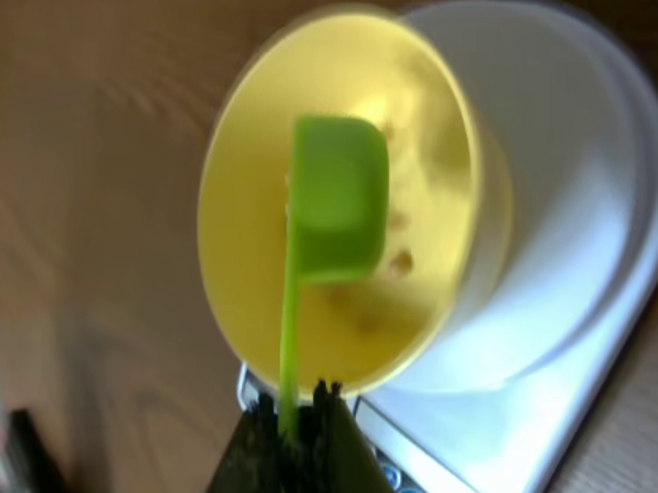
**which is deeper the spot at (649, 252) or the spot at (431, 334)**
My answer is the spot at (649, 252).

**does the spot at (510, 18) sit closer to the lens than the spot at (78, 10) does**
Yes.

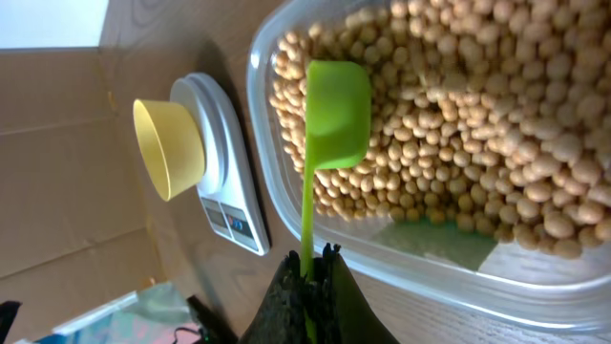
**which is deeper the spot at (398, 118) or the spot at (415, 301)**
My answer is the spot at (415, 301).

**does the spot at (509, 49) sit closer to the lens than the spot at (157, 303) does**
Yes.

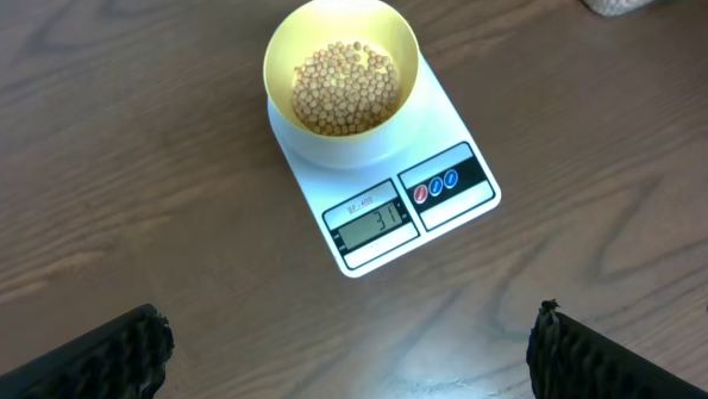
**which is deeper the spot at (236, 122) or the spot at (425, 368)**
My answer is the spot at (236, 122).

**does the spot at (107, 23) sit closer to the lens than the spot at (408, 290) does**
No.

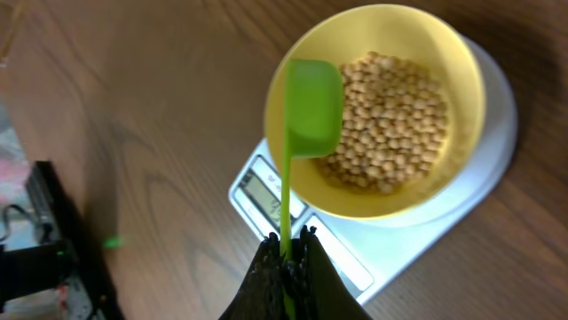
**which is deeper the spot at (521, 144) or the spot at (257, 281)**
My answer is the spot at (521, 144).

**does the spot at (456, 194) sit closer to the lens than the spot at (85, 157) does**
Yes.

